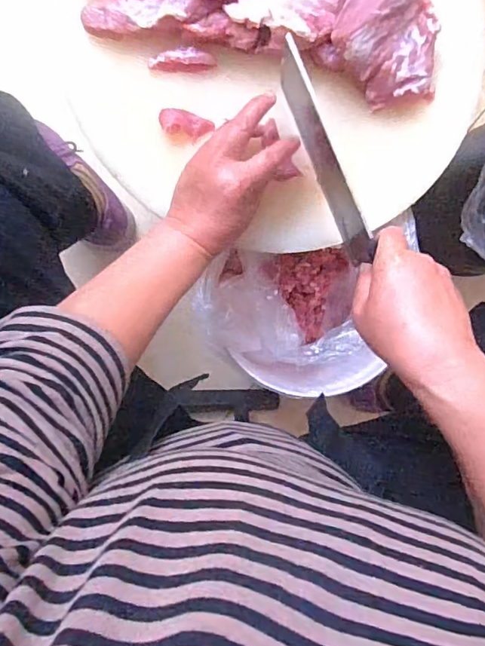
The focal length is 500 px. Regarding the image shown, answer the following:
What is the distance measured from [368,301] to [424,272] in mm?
43

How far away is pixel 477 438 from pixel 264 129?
31.5cm

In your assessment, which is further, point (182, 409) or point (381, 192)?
point (182, 409)

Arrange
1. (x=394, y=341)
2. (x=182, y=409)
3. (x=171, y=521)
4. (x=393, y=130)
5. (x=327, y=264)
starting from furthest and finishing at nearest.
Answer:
1. (x=182, y=409)
2. (x=327, y=264)
3. (x=393, y=130)
4. (x=394, y=341)
5. (x=171, y=521)

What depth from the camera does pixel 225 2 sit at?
41.5 centimetres

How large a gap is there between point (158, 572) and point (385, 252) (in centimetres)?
24.8

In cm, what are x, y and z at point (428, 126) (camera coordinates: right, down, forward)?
(18.3, -19.3, 46.8)

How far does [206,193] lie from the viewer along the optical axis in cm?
41.0

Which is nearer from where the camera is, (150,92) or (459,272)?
(150,92)

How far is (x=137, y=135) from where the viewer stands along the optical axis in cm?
45.4

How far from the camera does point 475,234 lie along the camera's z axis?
58.8cm

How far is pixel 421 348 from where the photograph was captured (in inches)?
12.68

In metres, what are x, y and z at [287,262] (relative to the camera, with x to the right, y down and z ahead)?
(0.058, -0.079, 0.631)

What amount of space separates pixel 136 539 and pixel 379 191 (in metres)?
0.396

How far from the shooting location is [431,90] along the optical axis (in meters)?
0.469

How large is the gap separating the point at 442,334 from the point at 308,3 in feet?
1.029

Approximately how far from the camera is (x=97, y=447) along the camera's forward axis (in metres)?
0.343

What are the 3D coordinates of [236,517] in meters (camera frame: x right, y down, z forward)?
(-0.002, 0.086, 0.228)

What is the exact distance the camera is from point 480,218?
56.6cm

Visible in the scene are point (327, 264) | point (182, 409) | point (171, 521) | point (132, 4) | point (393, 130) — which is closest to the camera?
point (171, 521)

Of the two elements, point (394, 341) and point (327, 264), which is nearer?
point (394, 341)

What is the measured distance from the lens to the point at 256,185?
1.345 feet

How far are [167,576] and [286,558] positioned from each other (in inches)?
2.01
